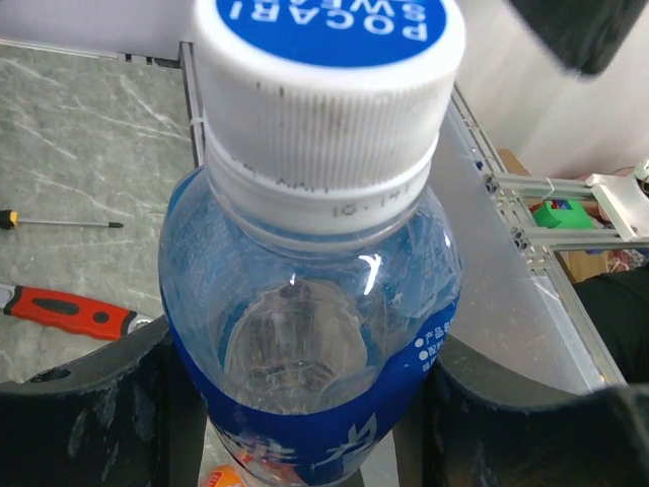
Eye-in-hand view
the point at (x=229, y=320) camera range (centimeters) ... 7
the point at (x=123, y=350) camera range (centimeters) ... 9
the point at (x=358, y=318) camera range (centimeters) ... 7
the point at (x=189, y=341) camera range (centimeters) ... 8
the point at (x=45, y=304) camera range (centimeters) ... 40
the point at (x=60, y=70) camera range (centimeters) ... 58
